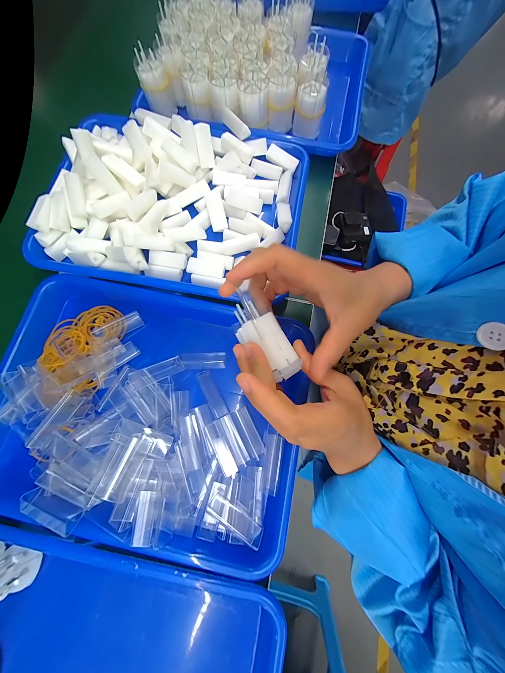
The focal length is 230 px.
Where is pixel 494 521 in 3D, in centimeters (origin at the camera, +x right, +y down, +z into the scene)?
(14.5, 11.1, 13.8)

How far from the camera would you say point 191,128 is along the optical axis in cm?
29.3

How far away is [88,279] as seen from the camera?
0.904 ft

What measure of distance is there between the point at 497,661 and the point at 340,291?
0.256 meters

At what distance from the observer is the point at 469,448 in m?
0.160

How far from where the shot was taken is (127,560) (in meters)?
0.206

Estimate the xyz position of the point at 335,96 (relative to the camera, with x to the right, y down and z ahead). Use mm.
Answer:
(148, -428, 409)

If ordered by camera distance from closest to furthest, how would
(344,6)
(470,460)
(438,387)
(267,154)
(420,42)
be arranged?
1. (470,460)
2. (438,387)
3. (267,154)
4. (344,6)
5. (420,42)

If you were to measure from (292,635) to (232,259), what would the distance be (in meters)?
1.333

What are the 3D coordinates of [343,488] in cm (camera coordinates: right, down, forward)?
(8.2, 13.6, 20.6)

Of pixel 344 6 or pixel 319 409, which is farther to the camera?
pixel 344 6

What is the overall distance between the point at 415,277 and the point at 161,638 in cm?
41.9

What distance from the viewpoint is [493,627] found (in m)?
0.149

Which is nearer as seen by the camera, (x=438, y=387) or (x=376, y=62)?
(x=438, y=387)

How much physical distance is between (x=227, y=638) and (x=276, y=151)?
1.817 ft

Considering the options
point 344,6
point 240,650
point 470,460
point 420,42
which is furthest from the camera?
point 420,42

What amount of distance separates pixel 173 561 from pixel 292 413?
198 mm

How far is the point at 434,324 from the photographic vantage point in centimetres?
19.2

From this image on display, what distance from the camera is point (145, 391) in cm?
24.8

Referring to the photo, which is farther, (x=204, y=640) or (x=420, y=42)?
(x=420, y=42)

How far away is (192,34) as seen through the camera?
32.4 cm

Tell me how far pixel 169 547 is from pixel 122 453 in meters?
0.096

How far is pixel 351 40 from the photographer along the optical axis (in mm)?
378
